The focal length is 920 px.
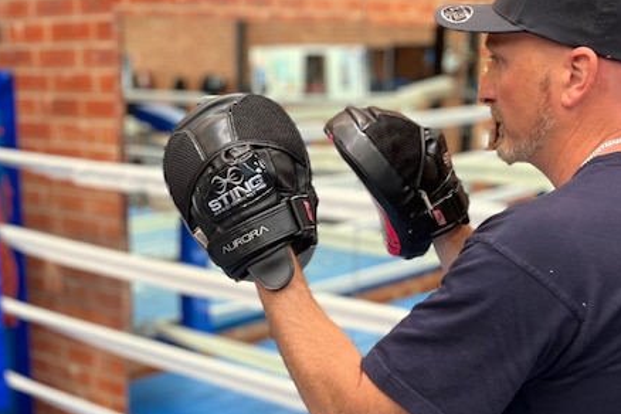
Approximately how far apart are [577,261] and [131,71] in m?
2.45

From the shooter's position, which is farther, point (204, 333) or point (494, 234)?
point (204, 333)

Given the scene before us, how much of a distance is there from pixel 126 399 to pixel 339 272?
977mm

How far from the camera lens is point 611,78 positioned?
1040 millimetres

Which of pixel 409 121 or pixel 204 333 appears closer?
pixel 409 121

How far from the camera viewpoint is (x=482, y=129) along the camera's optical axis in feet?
12.6

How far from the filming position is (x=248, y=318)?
3.59 meters

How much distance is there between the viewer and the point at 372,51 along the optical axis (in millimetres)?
2915

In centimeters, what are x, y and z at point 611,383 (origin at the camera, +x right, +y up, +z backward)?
(31, -18, -96)

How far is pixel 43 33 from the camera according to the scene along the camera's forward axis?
132 inches

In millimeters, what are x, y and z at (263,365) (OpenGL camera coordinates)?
(-165, -550, -3156)

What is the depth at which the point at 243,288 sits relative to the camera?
2.41 m

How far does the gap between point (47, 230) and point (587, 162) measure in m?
2.77

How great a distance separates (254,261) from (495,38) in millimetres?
377

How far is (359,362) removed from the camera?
39.3 inches

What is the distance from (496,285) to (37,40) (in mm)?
2808

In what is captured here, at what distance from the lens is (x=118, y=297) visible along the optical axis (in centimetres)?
328

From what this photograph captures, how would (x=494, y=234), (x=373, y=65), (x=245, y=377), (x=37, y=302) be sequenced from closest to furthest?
(x=494, y=234) → (x=245, y=377) → (x=373, y=65) → (x=37, y=302)

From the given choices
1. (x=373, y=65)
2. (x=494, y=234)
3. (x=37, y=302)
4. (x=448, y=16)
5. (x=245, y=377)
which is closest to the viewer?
(x=494, y=234)

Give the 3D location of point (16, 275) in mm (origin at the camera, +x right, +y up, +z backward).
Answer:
(-1118, -259, -3404)

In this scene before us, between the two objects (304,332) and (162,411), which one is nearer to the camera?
(304,332)

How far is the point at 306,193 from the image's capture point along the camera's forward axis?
3.77 ft

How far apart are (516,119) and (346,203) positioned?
3.77 feet
